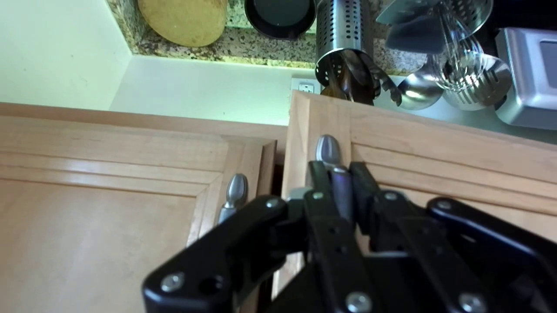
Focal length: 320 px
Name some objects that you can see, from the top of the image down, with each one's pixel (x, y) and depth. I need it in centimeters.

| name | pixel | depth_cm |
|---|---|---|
| black round container | [287, 19] | 74.3 |
| wooden cutting board | [189, 23] | 68.5 |
| metal utensil holder | [342, 24] | 63.2 |
| silver metal appliance | [530, 54] | 57.0 |
| metal whisk | [460, 65] | 54.8 |
| white electrical outlet | [310, 85] | 72.3 |
| metal ladle | [419, 90] | 57.0 |

